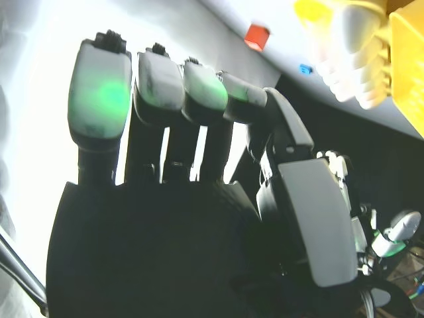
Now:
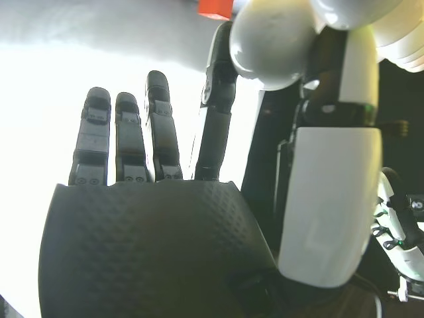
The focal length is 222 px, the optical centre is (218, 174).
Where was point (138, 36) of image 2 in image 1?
[200, 43]
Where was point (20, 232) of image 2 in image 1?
[54, 156]
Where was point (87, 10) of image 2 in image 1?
[176, 13]
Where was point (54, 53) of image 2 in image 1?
[145, 30]
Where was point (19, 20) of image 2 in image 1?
[134, 0]
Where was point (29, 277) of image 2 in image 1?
[40, 202]
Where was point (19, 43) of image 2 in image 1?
[127, 14]
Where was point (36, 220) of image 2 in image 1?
[72, 151]
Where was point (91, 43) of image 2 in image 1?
[170, 35]
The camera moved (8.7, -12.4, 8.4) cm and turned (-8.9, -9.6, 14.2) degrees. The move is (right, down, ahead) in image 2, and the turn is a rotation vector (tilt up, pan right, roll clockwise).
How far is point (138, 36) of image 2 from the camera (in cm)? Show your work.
Same point in image 1: (200, 43)
Lens distortion: small
Without the rotation = (200, 43) rotated by (8.9, 9.6, -14.2) degrees = (198, -1)
Parallax in x = 198 - 138 = 60 px
Pixels from centre = 198 - 218 = -20 px
Depth = (focal length × move right - pixels from centre × move ahead) / parallax = (222 × 8.7 - (-20) × 8.4) / 60 = (1931.4 - (-168)) / 60 = 2099.4 / 60 = 35.0 cm
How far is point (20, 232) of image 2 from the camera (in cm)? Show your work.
Same point in image 1: (54, 156)
Lens distortion: too large to triangulate
Depth by eye ≈ 34.4 cm
